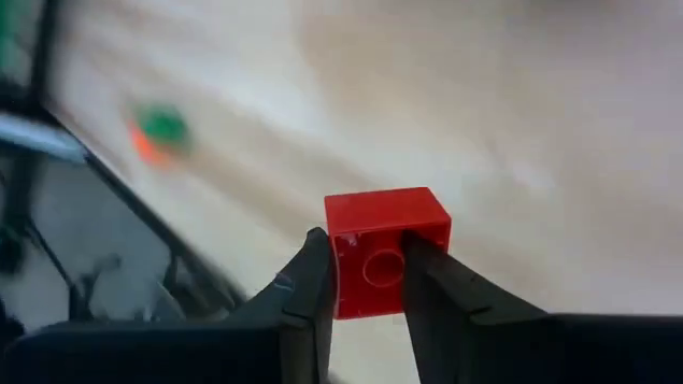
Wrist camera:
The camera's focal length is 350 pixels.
farther from camera (the spot at pixel (358, 201) vs the spot at pixel (423, 104)): the spot at pixel (423, 104)
the spot at pixel (244, 238) camera distance: 11.6 inches
closer to viewer the spot at pixel (326, 237) vs the spot at pixel (659, 352): the spot at pixel (659, 352)
distance from the spot at pixel (264, 356) to the spot at pixel (423, 104): 7.7 inches
deeper object, the spot at pixel (40, 28) vs the spot at pixel (264, 356): the spot at pixel (40, 28)
d(the spot at pixel (358, 201), the spot at pixel (659, 352)): 2.9 inches
